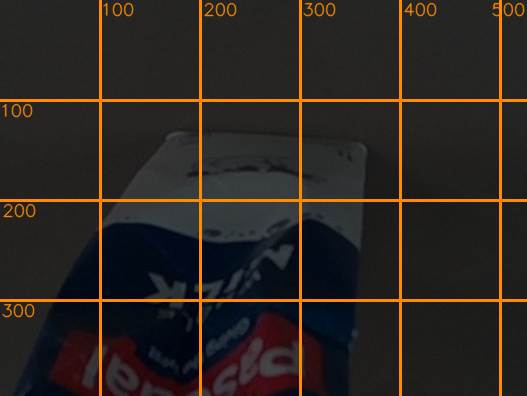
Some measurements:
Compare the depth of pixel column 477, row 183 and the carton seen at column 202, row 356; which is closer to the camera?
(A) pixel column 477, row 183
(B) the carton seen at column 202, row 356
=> (B)
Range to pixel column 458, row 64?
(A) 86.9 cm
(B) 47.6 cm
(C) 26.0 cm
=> (C)
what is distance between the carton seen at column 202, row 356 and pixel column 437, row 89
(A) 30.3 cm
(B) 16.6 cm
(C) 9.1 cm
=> (B)
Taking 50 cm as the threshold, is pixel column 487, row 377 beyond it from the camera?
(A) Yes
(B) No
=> (B)
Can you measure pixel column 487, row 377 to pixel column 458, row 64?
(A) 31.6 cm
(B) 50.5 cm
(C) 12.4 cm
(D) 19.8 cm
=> (C)
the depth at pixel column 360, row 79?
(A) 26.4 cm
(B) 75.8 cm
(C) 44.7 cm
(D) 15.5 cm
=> (A)
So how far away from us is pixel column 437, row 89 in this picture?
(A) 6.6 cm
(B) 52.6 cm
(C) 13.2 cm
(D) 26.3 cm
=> (D)
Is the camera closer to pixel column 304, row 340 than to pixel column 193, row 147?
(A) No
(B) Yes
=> (B)
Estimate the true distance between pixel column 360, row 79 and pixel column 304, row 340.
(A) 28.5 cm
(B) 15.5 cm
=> (B)
